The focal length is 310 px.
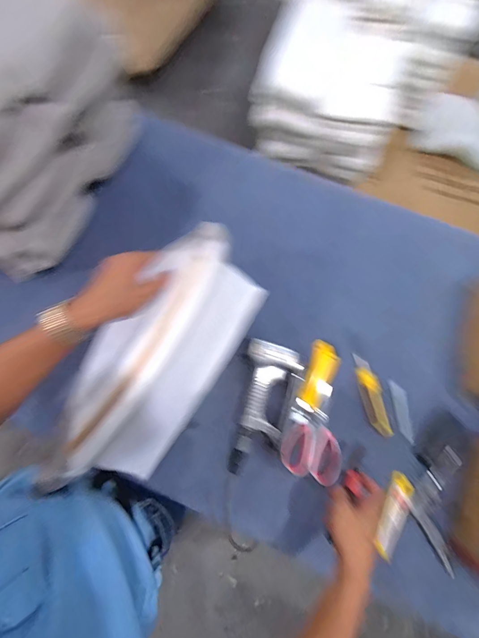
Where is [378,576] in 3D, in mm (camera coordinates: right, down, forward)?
(274, 511, 609)

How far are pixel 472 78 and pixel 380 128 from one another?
0.785 metres

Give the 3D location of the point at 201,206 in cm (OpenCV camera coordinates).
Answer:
(-9.3, -27.3, 75.0)

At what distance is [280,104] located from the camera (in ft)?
3.501

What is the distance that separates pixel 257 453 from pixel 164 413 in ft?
0.749

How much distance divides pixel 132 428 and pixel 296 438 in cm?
31.0

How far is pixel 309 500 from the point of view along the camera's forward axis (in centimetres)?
57.3

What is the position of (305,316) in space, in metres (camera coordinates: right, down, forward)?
(0.197, -0.007, 0.913)

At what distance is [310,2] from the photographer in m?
1.096

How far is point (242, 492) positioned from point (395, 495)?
28.5cm

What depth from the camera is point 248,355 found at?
0.611m

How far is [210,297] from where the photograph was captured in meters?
0.470

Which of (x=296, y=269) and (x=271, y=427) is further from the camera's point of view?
(x=296, y=269)

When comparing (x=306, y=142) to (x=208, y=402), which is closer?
(x=208, y=402)

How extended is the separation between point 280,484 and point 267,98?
1.177 m

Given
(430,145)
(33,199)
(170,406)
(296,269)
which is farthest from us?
(430,145)

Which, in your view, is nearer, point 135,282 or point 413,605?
point 135,282

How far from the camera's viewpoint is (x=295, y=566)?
1.198m

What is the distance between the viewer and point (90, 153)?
633 mm

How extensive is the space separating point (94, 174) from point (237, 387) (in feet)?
1.791

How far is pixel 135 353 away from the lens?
0.435 m

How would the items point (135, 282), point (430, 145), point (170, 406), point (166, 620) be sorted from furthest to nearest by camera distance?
point (430, 145), point (166, 620), point (170, 406), point (135, 282)

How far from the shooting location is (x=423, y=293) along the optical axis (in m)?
0.813
